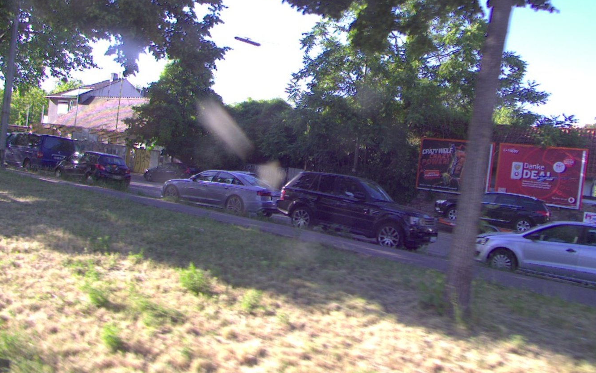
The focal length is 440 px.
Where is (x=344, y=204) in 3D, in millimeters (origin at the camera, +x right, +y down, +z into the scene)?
(1281, 468, 11977)

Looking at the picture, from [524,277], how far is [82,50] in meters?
28.3

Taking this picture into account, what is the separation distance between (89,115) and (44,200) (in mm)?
39698

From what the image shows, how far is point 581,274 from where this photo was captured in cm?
887

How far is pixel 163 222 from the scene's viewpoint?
31.1ft

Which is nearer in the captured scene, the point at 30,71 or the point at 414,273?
the point at 414,273

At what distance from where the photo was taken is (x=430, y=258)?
10111mm

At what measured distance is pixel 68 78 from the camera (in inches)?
1155

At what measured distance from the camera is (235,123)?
34.3 meters

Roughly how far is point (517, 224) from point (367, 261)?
1307cm

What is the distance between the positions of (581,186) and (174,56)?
18714 millimetres

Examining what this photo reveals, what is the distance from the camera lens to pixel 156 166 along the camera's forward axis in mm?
35807

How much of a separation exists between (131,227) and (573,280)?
8898 millimetres

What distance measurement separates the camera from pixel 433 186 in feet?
75.9

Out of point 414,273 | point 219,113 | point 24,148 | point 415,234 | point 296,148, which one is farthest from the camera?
point 219,113

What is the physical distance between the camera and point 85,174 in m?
18.4

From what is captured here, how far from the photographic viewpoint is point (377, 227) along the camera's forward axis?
37.5 feet

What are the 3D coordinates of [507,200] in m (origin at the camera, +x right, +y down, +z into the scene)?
(10.34, 0.65, 21.18)

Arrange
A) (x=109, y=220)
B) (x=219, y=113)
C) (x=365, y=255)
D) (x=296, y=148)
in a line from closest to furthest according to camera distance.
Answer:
(x=365, y=255) < (x=109, y=220) < (x=296, y=148) < (x=219, y=113)

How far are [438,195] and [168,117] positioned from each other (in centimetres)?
1862

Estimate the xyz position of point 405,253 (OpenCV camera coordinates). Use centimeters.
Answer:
(260, 154, 1054)

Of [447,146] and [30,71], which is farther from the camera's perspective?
[30,71]

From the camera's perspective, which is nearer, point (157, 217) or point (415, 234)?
point (157, 217)
